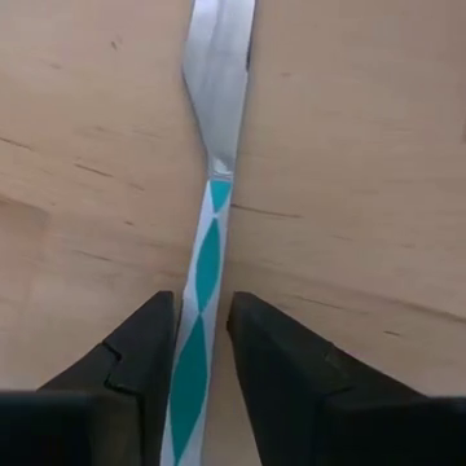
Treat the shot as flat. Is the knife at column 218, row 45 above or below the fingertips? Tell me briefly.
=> The knife at column 218, row 45 appears above the fingertips in the shot.
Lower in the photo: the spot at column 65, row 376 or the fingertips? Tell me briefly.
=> In the photo, the spot at column 65, row 376 appears lower than the fingertips.
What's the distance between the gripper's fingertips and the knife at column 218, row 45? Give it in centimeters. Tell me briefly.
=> Roughly 7.0 centimeters.
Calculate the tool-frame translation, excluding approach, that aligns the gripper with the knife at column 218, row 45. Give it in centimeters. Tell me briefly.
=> It's 0.2 centimeters to the right and 6.4 centimeters up.
